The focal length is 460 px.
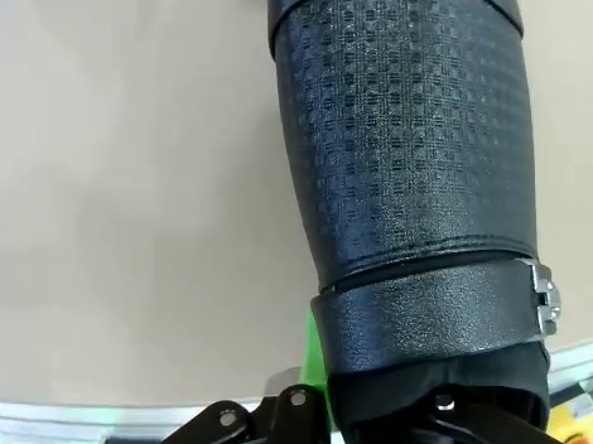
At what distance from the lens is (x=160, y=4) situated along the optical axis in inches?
6.49

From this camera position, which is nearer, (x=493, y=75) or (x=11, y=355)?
(x=493, y=75)

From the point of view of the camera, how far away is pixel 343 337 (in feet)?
0.342

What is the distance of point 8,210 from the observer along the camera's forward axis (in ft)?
0.662

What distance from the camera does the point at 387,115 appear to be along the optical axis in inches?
4.02

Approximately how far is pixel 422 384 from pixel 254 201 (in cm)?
12.5

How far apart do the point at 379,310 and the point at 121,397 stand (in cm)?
21.8

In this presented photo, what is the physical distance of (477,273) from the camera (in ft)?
0.319

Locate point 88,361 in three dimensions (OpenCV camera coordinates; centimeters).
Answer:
(-12.2, 8.1, 24.1)

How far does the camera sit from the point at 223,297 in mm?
223

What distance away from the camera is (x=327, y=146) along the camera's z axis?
108mm

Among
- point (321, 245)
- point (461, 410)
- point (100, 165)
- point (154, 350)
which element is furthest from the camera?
point (154, 350)

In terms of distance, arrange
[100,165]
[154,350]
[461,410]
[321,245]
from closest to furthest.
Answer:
[461,410]
[321,245]
[100,165]
[154,350]

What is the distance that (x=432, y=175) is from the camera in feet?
0.330

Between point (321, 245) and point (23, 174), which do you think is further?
point (23, 174)

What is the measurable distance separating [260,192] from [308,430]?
121 millimetres

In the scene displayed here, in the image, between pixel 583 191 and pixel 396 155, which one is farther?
pixel 583 191

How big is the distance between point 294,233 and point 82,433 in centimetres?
44.0

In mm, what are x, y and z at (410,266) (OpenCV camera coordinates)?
(25, 10, 100)

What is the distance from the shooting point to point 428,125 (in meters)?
0.101

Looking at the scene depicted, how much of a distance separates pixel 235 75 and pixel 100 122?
0.064 metres

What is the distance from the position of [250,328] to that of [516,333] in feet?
0.512

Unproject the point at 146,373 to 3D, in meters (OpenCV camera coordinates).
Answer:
(-0.087, 0.087, 0.244)
